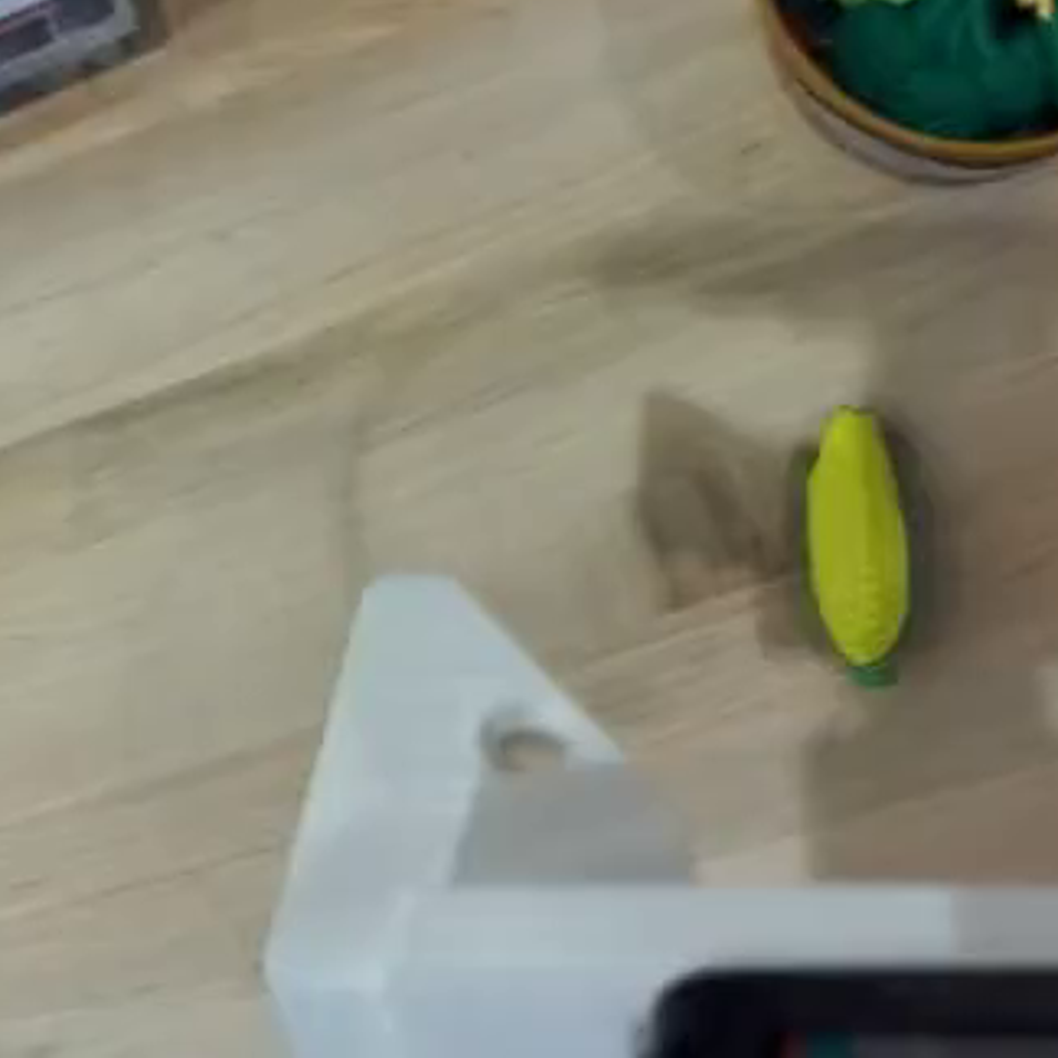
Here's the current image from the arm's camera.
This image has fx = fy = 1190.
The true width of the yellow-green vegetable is 1.3 in.
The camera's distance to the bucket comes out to 14.6 in.
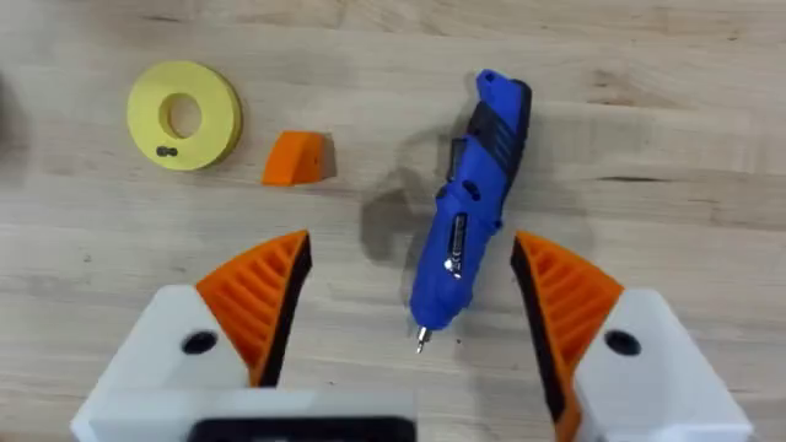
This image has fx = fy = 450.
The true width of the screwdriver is 2.1 in.
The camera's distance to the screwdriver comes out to 13.5 in.
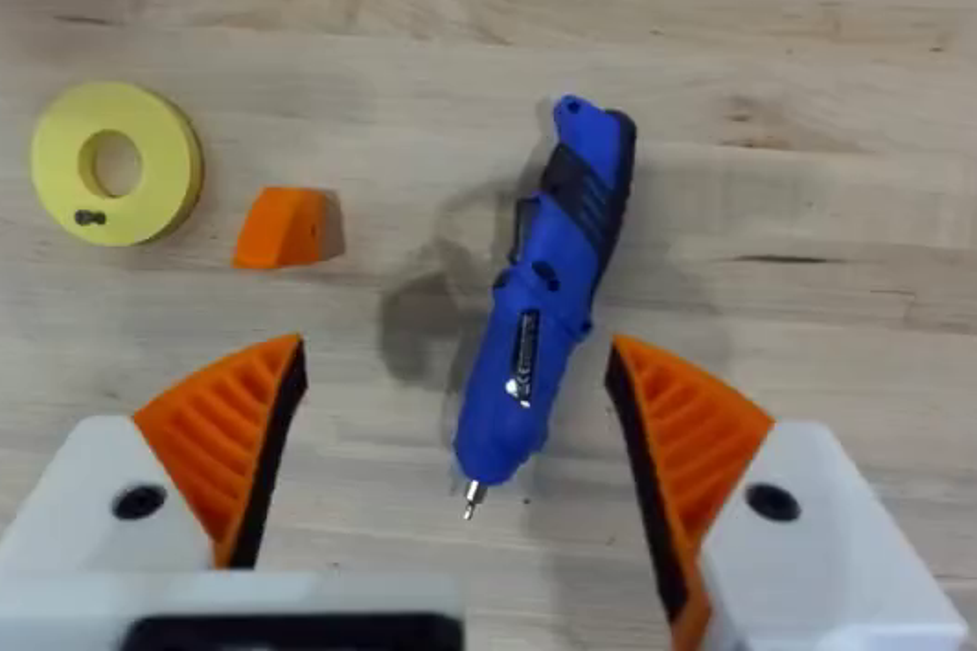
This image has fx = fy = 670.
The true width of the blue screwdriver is 2.0 in.
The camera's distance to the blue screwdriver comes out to 13.4 in.
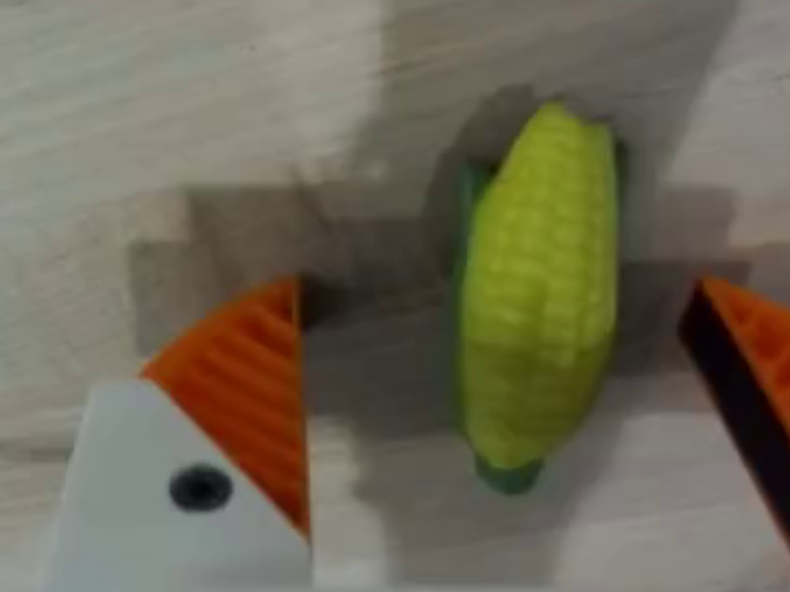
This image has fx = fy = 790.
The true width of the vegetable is 1.3 in.
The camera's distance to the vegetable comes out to 6.5 in.
